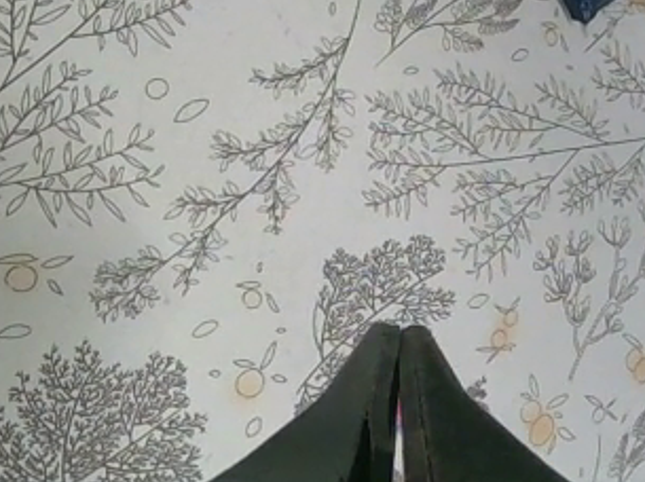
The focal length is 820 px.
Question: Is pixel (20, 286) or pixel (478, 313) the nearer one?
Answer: Pixel (20, 286)

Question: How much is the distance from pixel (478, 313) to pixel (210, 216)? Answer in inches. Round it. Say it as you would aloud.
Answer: Four inches

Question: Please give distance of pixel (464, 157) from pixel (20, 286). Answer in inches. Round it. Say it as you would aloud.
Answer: Six inches

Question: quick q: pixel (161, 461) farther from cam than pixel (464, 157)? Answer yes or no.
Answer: No

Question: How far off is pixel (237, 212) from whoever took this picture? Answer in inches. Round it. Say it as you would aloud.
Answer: Ten inches

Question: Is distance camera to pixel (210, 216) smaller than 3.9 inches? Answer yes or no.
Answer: No

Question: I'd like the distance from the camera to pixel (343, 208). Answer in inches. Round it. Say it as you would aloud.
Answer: Ten inches

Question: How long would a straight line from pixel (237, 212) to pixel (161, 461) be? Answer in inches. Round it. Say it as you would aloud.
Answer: Three inches

